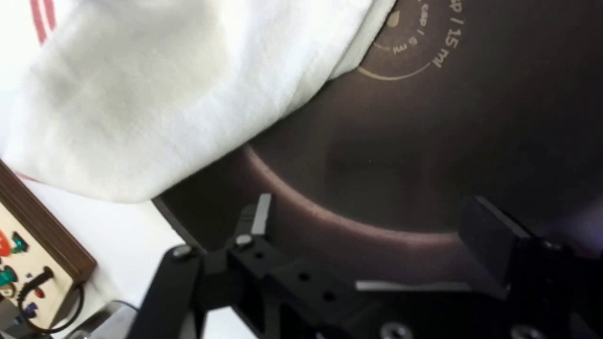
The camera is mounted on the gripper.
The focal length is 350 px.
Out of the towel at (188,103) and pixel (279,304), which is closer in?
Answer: pixel (279,304)
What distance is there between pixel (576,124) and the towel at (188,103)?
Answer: 18.3 cm
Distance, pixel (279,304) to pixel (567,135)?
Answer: 14.8 cm
